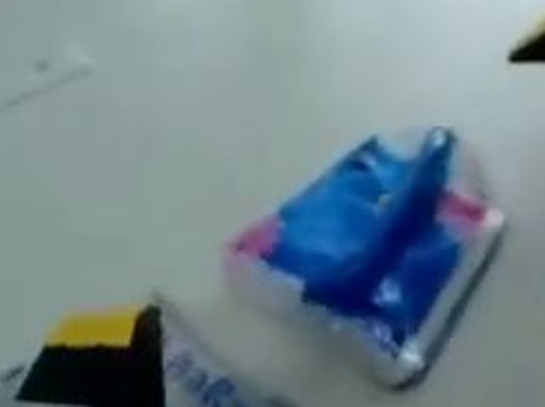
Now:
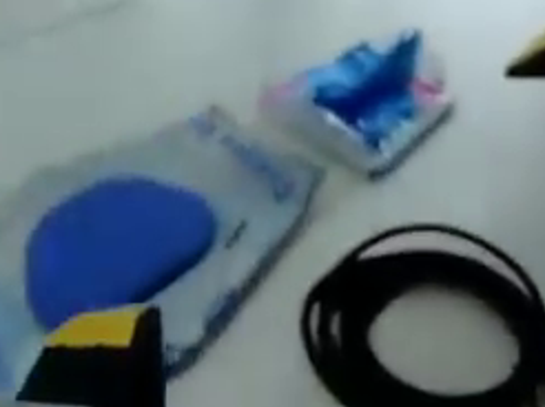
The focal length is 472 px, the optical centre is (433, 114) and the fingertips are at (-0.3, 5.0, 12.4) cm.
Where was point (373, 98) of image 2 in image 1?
[395, 244]
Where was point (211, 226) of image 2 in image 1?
out of view
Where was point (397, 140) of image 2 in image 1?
[430, 326]
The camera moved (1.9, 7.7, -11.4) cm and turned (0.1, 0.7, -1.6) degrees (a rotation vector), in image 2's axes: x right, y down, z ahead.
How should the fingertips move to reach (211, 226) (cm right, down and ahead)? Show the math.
In image 1: out of view, so can't triangulate
Depth by eye ~ 21.3 cm
Right of the camera ~ -11.1 cm
Down from the camera ~ 5.6 cm
From the fingertips = (right, down, depth) - fingertips = (-11.1, 5.6, 21.3) - (-0.3, 5.0, 12.4) = (-10.8, 0.6, 8.9) cm
Would the fingertips close on that exact spot? no
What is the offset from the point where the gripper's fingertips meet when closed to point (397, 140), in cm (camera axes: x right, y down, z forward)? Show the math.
In image 1: (430, 326)
Lens distortion: significant, but it mostly cancels in the depth
Without the rotation = (430, 326) rotated by (-0.1, -0.7, 1.6) degrees = (418, 327)
Shift in y = 327 - 140 = 187 px
Pixels from centre = 327 - 114 = 213 px
Depth = (focal length * move down - pixels from centre * move ahead) / shift = (472 * 7.7 - 213 * (-11.4)) / 187 = (3634.4 - (-2428.2)) / 187 = 6062.6 / 187 = 32.4 cm
Right of the camera = (x - centre x) * depth / focal length = (397 - 433) * 32.4 / 472 = -2.5 cm
Down from the camera = (y - centre y) * depth / focal length = (140 - 114) * 32.4 / 472 = 1.8 cm
From the fingertips = (right, down, depth) - fingertips = (-2.5, 1.8, 32.4) - (-0.3, 5.0, 12.4) = (-2.2, -3.2, 20.0) cm
Would the fingertips close on that exact spot? no
